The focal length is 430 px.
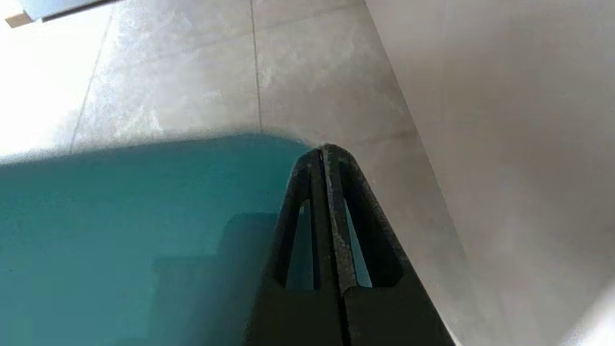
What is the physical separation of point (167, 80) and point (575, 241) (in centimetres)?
123.7

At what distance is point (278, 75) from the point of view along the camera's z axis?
1.238m

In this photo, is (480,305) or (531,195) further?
(480,305)

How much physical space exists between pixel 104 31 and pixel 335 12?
907 mm

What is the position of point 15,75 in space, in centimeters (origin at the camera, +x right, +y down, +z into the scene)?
(-111.5, -37.3, 155.7)

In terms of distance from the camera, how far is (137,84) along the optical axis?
136.3 centimetres

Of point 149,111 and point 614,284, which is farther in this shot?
point 149,111

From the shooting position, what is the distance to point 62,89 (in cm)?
143.5

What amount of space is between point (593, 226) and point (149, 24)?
1.579 metres

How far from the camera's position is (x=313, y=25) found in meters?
1.343

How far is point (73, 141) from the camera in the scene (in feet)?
4.149

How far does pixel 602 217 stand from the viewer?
13.01 inches

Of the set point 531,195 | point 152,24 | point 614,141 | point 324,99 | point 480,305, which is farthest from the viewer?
point 152,24

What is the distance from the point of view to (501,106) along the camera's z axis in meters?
0.494

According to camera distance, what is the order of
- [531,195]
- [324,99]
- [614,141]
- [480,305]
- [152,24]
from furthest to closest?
[152,24]
[324,99]
[480,305]
[531,195]
[614,141]

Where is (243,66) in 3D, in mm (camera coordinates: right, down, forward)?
(-200, -327, 1304)

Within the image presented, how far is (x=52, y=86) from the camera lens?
145.9 centimetres

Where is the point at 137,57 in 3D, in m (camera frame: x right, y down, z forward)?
(-0.594, -0.400, 1.451)

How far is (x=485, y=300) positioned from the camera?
2.439ft

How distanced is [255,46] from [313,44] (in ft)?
0.640

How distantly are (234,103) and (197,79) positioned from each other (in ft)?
0.612

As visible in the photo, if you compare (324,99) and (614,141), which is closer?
(614,141)

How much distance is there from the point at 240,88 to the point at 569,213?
1006 mm
